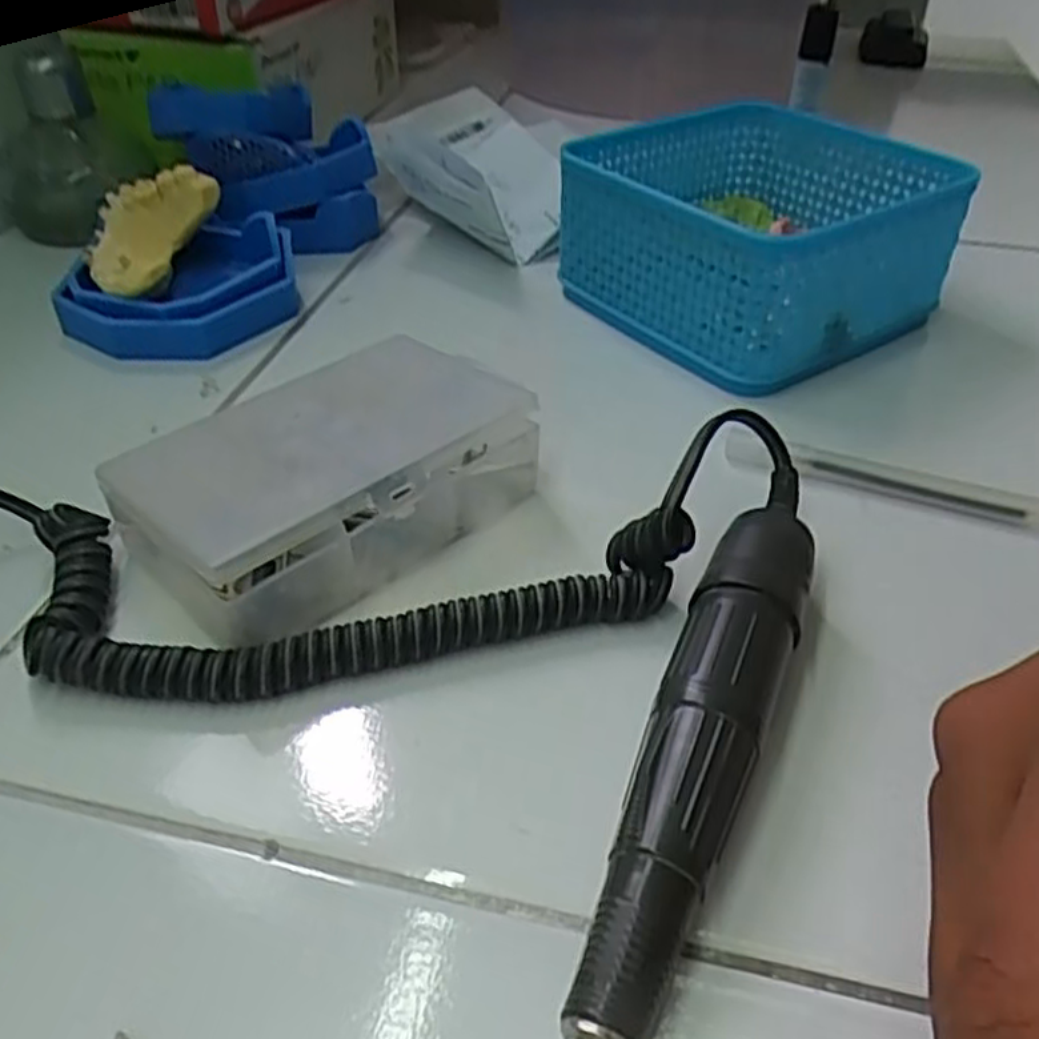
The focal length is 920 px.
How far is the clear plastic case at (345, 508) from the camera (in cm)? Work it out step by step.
Opposite edges: (145, 567), (537, 398)
Real size ≈ 13.0 cm
Size in the image = √((537 − 145)² + (567 − 398)²) = 427 px
Distance = focal length × real size / size in the image = 920 × 13.0 / 427 = 28.0 cm
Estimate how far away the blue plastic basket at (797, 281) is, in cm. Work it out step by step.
Opposite edges: (558, 251), (955, 251)
Real size ≈ 17.2 cm
Size in the image = 955 − 558 = 397 px
Distance = focal length × real size / size in the image = 920 × 17.2 / 397 = 39.9 cm
